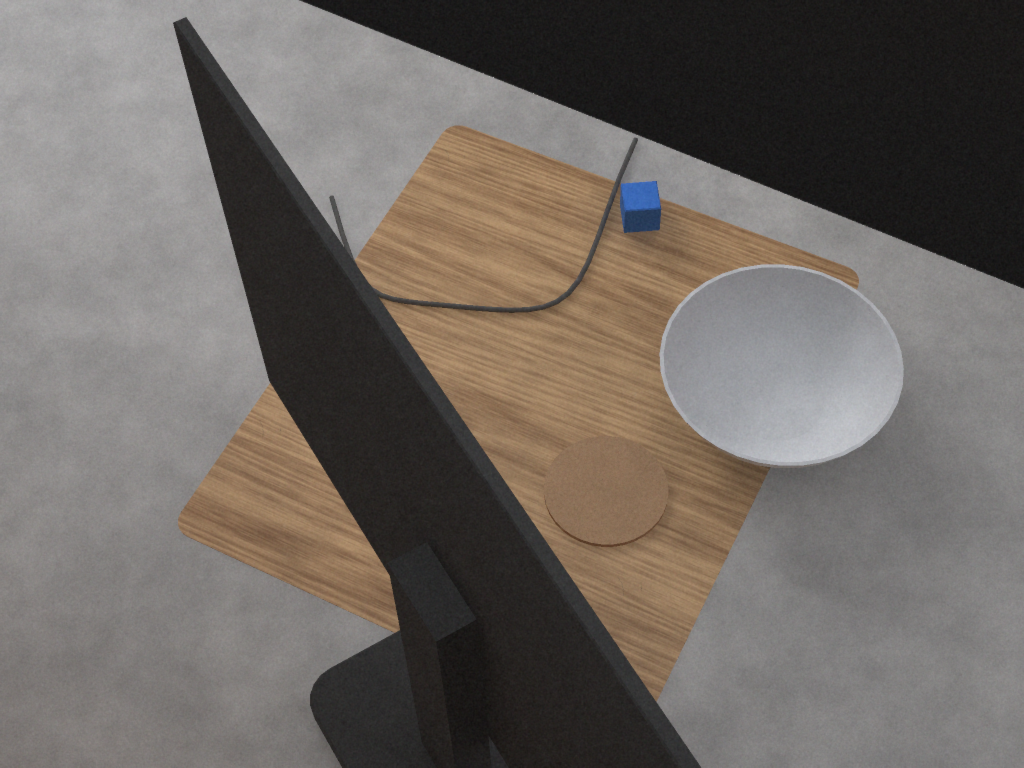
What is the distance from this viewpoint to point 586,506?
1.254m

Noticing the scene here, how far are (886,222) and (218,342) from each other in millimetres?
843

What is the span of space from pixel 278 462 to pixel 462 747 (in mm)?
333

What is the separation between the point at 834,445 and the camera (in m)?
1.259

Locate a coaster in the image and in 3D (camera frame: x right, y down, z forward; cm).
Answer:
(606, 491), at (7.1, 8.1, 126.0)

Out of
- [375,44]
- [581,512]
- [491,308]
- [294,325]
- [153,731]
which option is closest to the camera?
[294,325]

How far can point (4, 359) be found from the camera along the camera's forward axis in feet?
4.415

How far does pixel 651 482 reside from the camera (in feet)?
4.146

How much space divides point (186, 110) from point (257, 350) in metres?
0.272

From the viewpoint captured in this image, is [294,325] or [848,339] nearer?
[294,325]

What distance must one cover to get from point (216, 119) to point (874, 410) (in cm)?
57.4

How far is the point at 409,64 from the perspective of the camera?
151.0cm

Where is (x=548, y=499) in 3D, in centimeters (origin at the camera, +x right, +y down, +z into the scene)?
(2.7, 8.6, 125.8)

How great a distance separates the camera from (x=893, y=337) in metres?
1.268

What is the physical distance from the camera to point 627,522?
1246mm

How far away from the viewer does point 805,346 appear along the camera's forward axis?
52.03 inches

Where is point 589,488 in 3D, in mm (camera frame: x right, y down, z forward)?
(58, 79, 1262)

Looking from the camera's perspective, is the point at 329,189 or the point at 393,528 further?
the point at 329,189
